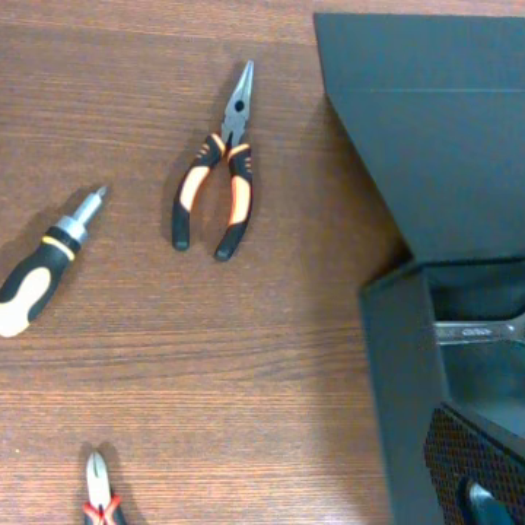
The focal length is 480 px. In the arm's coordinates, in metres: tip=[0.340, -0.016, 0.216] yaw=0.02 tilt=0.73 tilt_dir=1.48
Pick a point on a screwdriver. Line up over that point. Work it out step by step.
Screwdriver: pixel (26, 290)
Going straight down, the gripper lands at: (171, 406)
Gap right in the image ~ -0.092 m
Gap up in the image ~ 0.068 m
Image right, in the arm's axes = (cos(yaw), sin(yaw)) = (cos(0.02), sin(0.02)) = (1.000, 0.020)
Image up, in the arm's axes = (-sin(yaw), cos(yaw)) = (-0.020, 1.000)
Move = gap right * image right + gap up * image up = -0.092 * (1.000, 0.020) + 0.068 * (-0.020, 1.000) = (-0.093, 0.066) m
New position = tip + move = (0.340, -0.016) + (-0.093, 0.066) = (0.247, 0.050) m
Length of the move = sqrt((-0.093)**2 + 0.066**2) = 0.114 m
Already lined up (within 0.02 m)? 0.114 >= 0.02, so no
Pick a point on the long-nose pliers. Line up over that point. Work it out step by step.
Long-nose pliers: pixel (225, 145)
Going straight down, the gripper lands at: (171, 406)
Gap right in the image ~ 0.034 m
Gap up in the image ~ 0.185 m
Image right, in the arm's axes = (cos(yaw), sin(yaw)) = (cos(0.02), sin(0.02)) = (1.000, 0.020)
Image up, in the arm's axes = (-sin(yaw), cos(yaw)) = (-0.020, 1.000)
Move = gap right * image right + gap up * image up = 0.034 * (1.000, 0.020) + 0.185 * (-0.020, 1.000) = (0.030, 0.186) m
New position = tip + move = (0.340, -0.016) + (0.030, 0.186) = (0.370, 0.170) m
Length of the move = sqrt(0.030**2 + 0.186**2) = 0.188 m
Already lined up (within 0.02 m)? 0.188 >= 0.02, so no
